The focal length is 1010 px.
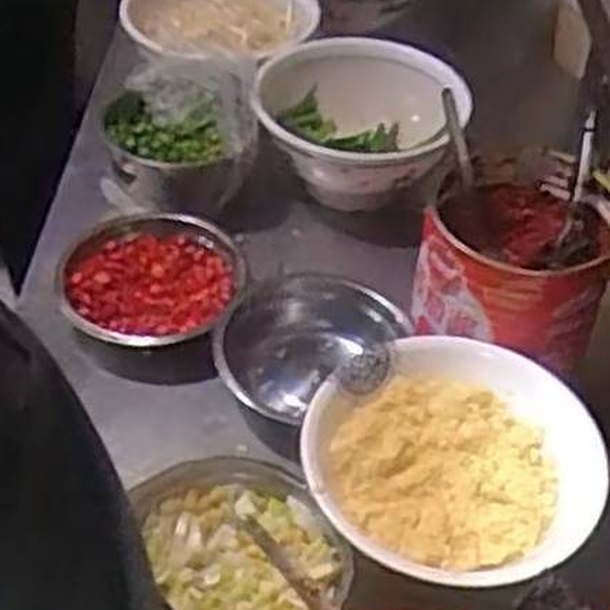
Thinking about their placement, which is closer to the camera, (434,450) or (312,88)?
(434,450)

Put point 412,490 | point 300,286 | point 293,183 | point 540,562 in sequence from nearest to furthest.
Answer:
point 540,562 < point 412,490 < point 300,286 < point 293,183

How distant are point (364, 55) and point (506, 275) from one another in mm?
429

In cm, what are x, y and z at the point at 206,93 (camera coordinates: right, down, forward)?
(-9.8, -21.0, 101.4)

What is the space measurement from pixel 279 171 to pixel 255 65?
0.105m

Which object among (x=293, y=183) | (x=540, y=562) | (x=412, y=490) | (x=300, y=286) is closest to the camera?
(x=540, y=562)

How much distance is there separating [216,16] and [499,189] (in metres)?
0.470

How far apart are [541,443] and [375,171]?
12.81 inches

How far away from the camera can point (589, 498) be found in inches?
28.39

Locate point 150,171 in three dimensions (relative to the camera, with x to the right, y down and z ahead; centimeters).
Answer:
(-15.1, -13.0, 99.1)

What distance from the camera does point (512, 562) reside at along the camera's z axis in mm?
665

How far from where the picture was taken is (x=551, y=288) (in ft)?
2.461

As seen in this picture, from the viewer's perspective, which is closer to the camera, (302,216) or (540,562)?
(540,562)

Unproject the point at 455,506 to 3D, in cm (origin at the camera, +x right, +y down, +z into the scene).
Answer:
(10.8, 14.4, 72.1)

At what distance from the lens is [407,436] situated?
76.4 cm

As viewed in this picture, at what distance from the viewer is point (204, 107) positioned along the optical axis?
1018 millimetres

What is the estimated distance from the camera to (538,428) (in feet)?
2.475

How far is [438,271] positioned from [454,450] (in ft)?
0.465

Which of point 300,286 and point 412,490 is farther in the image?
point 300,286

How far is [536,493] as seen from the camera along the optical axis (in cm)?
71.9

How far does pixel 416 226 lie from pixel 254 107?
203 millimetres

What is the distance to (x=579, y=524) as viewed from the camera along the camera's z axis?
0.699 metres

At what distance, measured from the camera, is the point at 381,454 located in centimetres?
75.8
